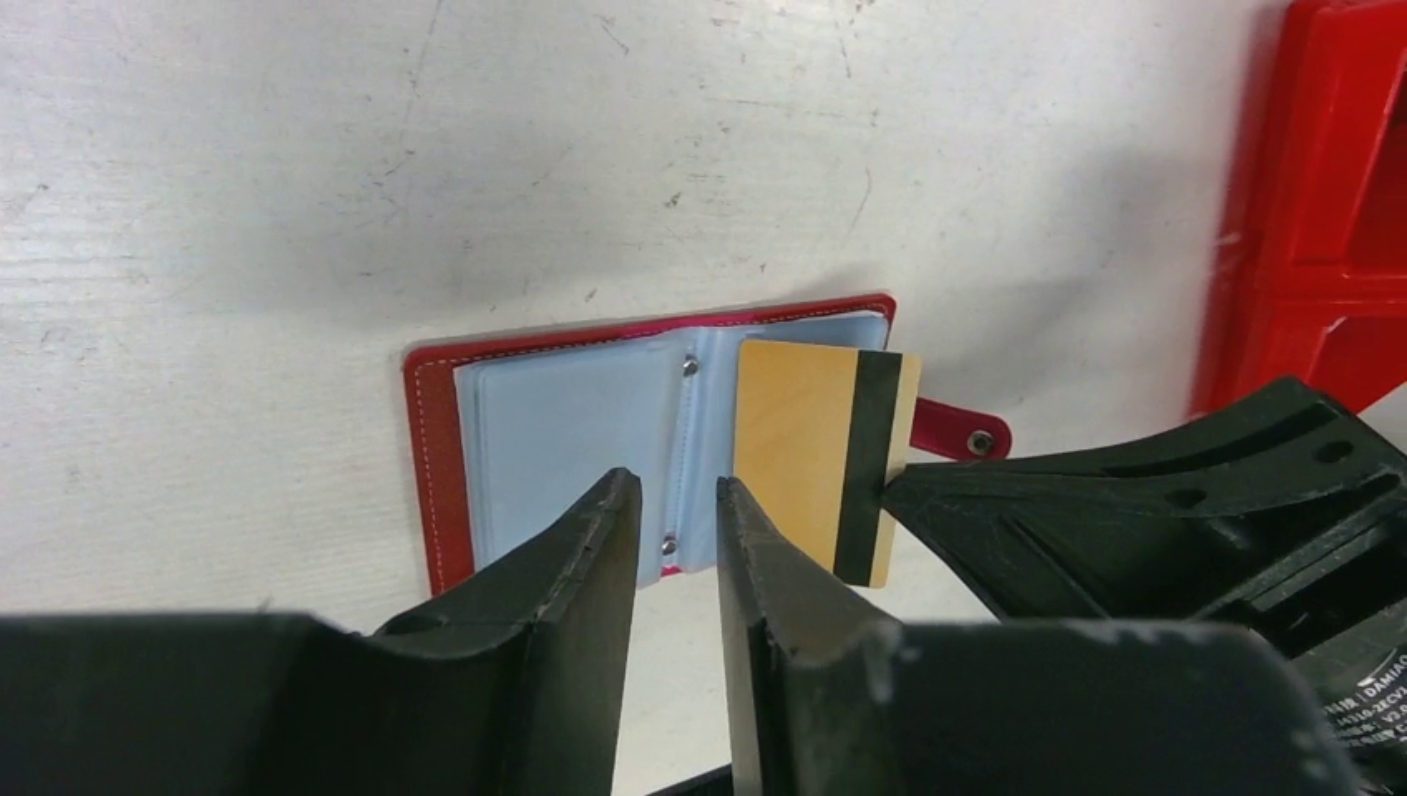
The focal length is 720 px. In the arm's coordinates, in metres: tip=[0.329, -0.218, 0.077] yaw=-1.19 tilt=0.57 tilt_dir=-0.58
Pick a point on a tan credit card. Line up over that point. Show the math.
Tan credit card: pixel (828, 397)
Spot straight below the gripper: (574, 357)
Offset right in the picture ≈ 0.072 m
Offset up in the picture ≈ -0.022 m
Picture right, in the arm's axes = (cos(yaw), sin(yaw)) = (cos(-1.19), sin(-1.19)) = (0.372, -0.928)
Picture up, in the arm's axes = (-sin(yaw), cos(yaw)) = (0.928, 0.372)
Move = offset right × picture right + offset up × picture up = 0.072 × (0.372, -0.928) + (-0.022) × (0.928, 0.372) = (0.006, -0.075) m
Target = tip + move = (0.329, -0.218) + (0.006, -0.075) = (0.335, -0.293) m
Length of the move = √(0.006² + (-0.075)²) = 0.075 m
Lined up to begin with (within 0.02 m)? 0.075 ≥ 0.02, so no
